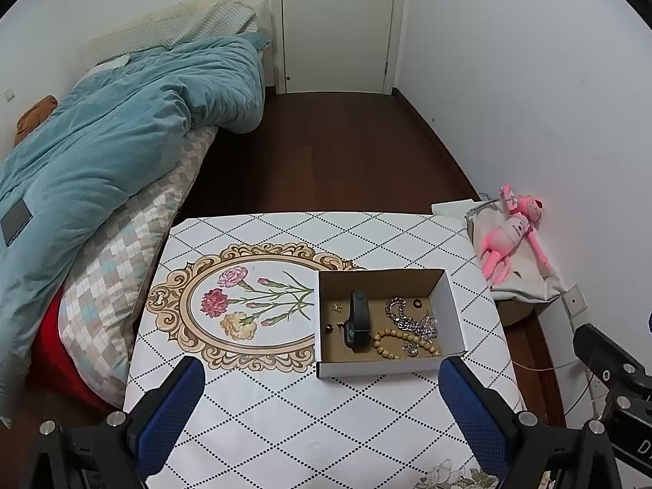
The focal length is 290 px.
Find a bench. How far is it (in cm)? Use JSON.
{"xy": [271, 424], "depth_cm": 30.8}
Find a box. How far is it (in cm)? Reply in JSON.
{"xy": [382, 368], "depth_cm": 31.6}
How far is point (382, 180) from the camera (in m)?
1.26
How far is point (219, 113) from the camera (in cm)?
71.5
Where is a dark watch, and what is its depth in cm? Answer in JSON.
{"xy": [358, 323], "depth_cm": 33.6}
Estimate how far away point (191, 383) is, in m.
0.09
